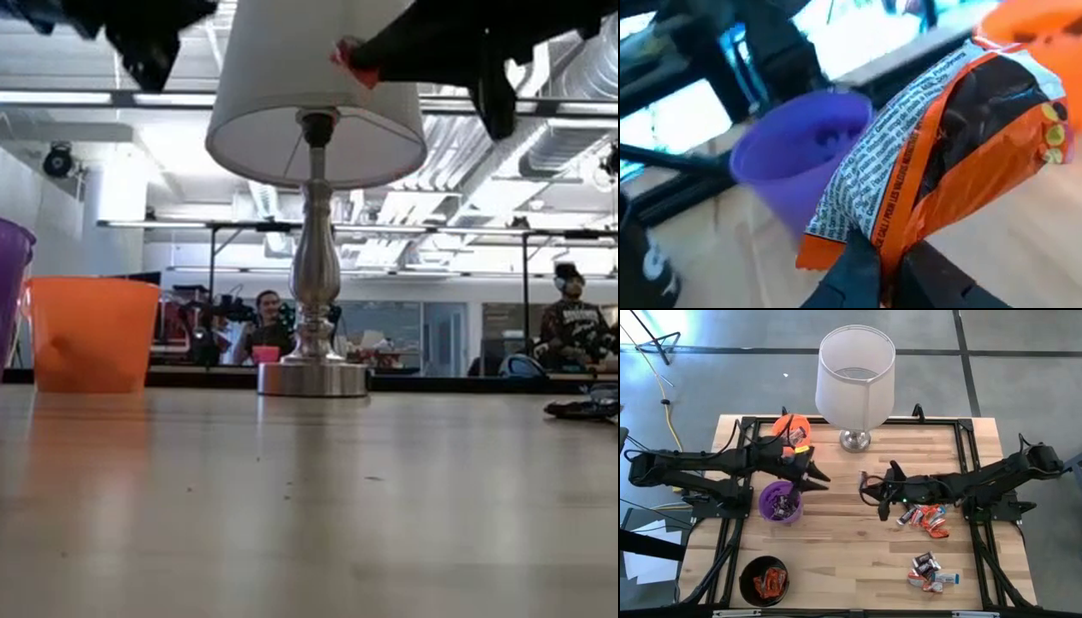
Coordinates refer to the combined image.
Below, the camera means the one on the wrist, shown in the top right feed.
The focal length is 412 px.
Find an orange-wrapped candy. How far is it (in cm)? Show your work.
Pixel: (958, 153)
Edge pixels: (885, 108), (959, 219)
Span in the image = √((959 - 885)² + (219 - 108)²) = 133 px
True span ≈ 3.2 cm
Distance = focal length · true span / span in the image = 412 · 3.2 / 133 = 9.9 cm
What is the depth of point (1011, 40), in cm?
48.7
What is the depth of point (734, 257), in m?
0.475
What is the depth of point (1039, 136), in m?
0.091
